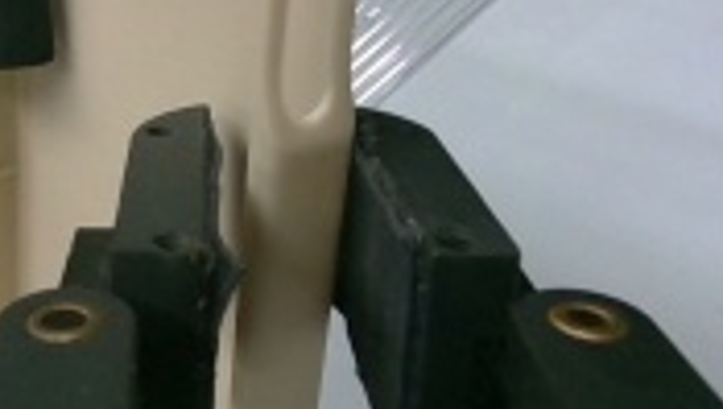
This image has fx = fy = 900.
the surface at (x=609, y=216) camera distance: 29 cm
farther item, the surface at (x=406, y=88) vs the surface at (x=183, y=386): the surface at (x=406, y=88)
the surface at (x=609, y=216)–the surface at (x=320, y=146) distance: 21 cm
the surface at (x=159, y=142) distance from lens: 9 cm
